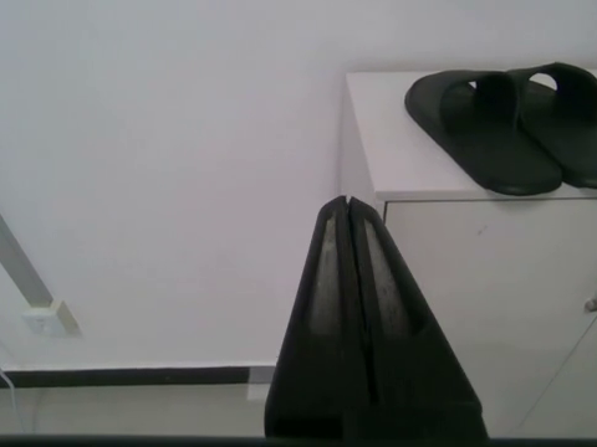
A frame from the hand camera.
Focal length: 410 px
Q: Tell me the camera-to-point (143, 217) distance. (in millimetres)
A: 617mm
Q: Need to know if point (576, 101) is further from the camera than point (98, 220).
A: Nope
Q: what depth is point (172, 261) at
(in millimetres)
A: 671mm
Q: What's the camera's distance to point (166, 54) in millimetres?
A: 479mm
